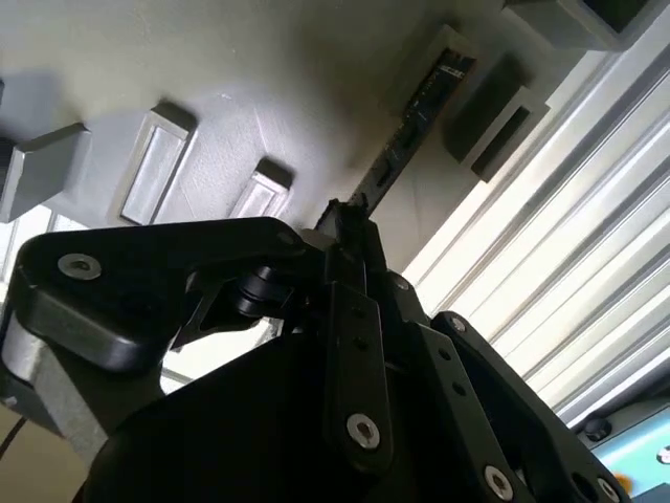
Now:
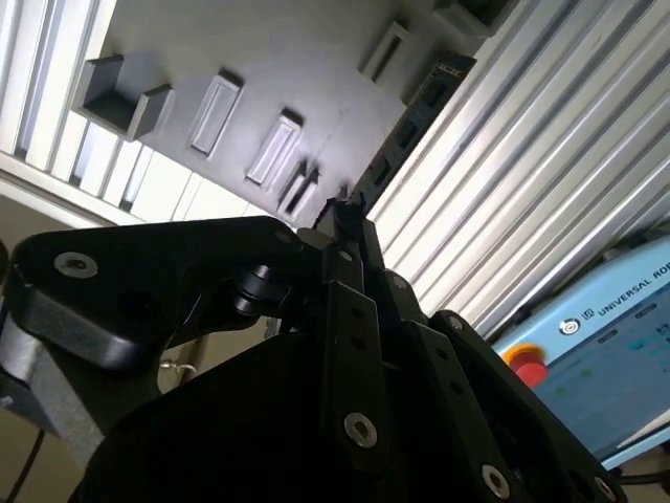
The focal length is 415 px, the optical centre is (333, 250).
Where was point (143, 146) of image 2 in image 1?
[55, 213]
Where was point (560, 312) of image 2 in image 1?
[658, 437]
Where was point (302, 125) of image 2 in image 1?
[289, 186]
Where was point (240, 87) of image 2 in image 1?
[191, 129]
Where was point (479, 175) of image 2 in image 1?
[553, 250]
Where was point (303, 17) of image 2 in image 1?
[289, 17]
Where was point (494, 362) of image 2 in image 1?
on the gripper
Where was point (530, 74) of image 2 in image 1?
[646, 106]
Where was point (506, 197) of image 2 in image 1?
[588, 279]
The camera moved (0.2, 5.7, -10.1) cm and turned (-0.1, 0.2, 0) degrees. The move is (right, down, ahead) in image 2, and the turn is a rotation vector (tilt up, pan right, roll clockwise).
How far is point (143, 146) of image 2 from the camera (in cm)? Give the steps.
Match in image 1: (55, 213)
Lens distortion: small
Corrected for the turn = (55, 213) rotated by (0.1, -0.2, 0) degrees = (53, 212)
Shift in x = 53 - 143 = -90 px
Pixels from centre = 53 - 333 = -280 px
Depth = (focal length * move right - pixels from centre * move ahead) / shift = (415 * 0.2 - (-280) * (-10.1)) / (-90) = (83 - 2828) / (-90) = -2745 / (-90) = 30.5 cm
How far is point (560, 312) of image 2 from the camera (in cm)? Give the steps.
Match in image 1: (658, 437)
Lens distortion: small
Corrected for the turn = (658, 437) rotated by (0.1, -0.2, 0) degrees = (655, 436)
Shift in y = 436 - 312 = 124 px
Pixels from centre = 436 - 250 = 186 px
Depth = (focal length * move down - pixels from centre * move ahead) / shift = (415 * 5.7 - 186 * (-10.1)) / 124 = (2365.5 - (-1878.6)) / 124 = 4244.1 / 124 = 34.2 cm
